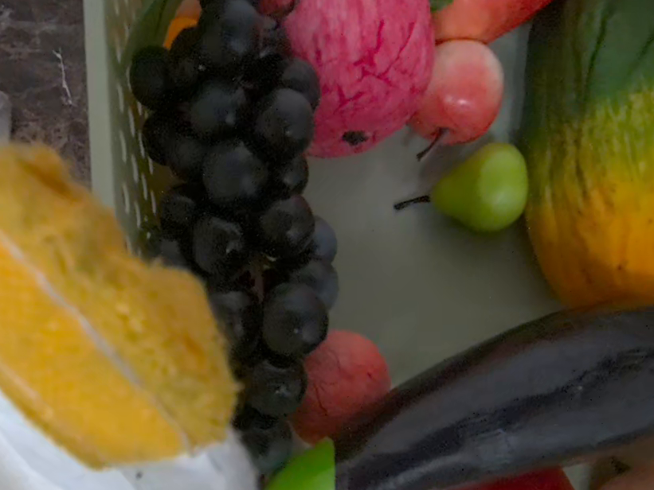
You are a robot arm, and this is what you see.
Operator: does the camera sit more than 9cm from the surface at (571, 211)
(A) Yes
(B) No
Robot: A
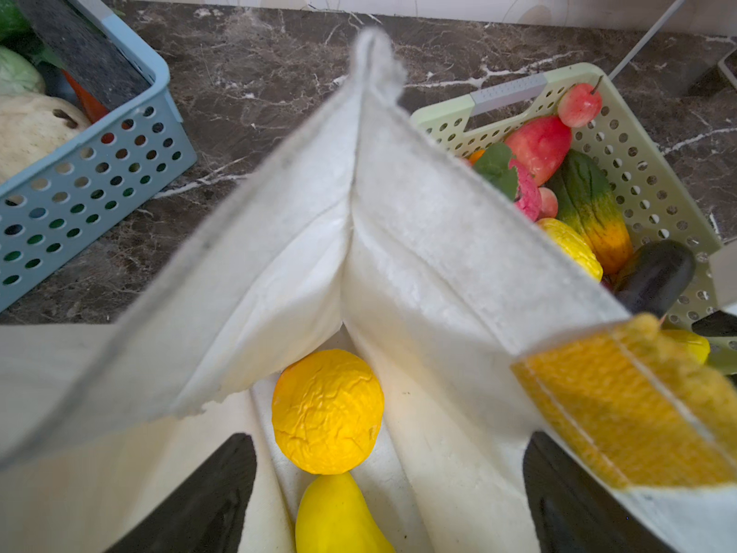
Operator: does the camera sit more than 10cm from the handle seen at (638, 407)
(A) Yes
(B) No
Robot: B
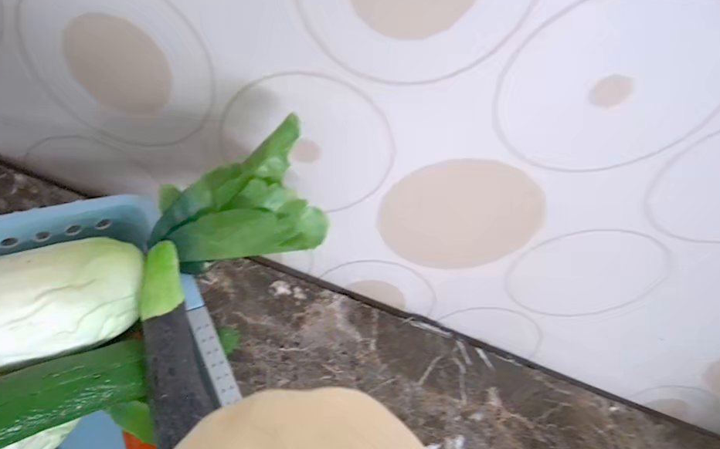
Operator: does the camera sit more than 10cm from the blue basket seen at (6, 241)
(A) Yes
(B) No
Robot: A
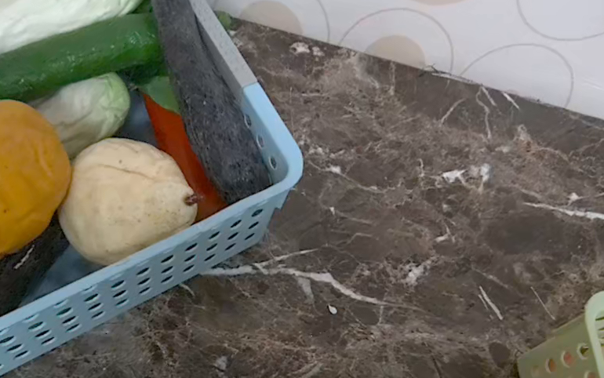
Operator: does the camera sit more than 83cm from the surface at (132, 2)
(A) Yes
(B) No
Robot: B
